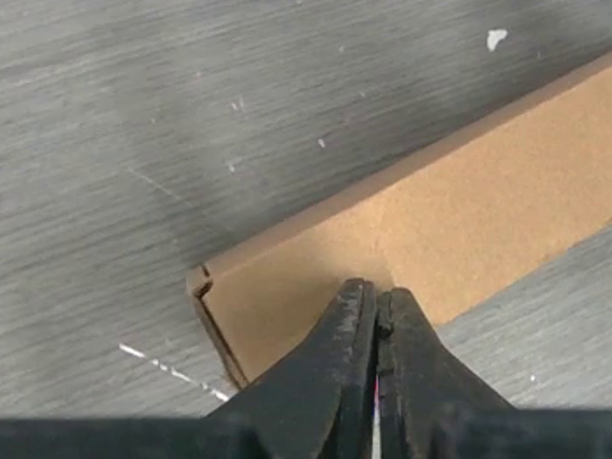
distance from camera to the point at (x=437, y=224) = 15cm.
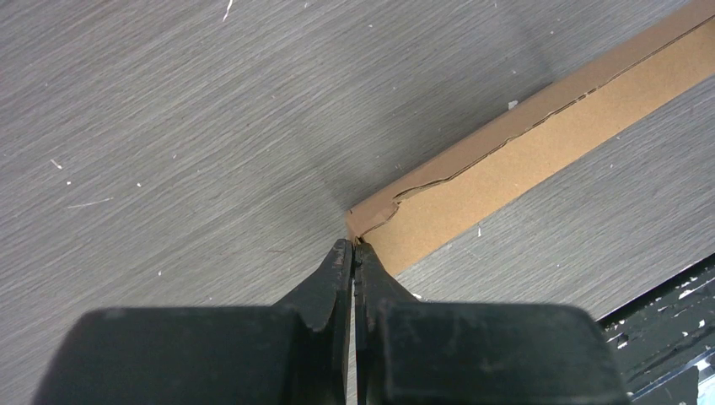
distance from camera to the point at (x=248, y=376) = 3cm.
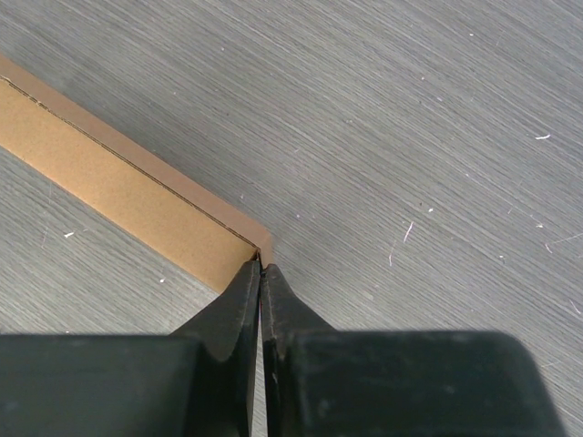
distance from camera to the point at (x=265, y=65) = 32cm.
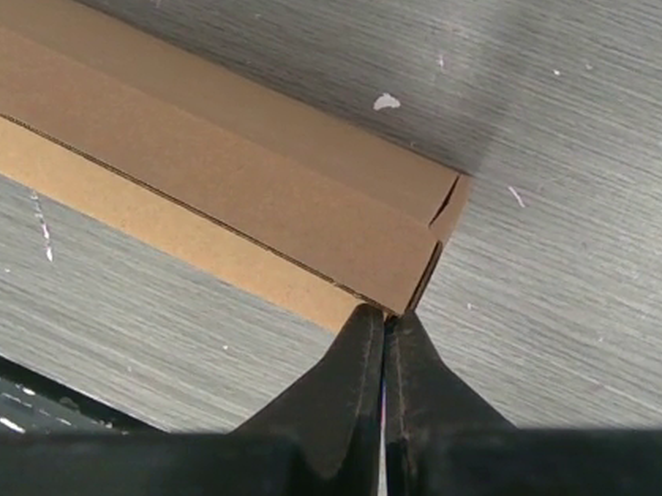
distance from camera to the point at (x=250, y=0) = 28cm.
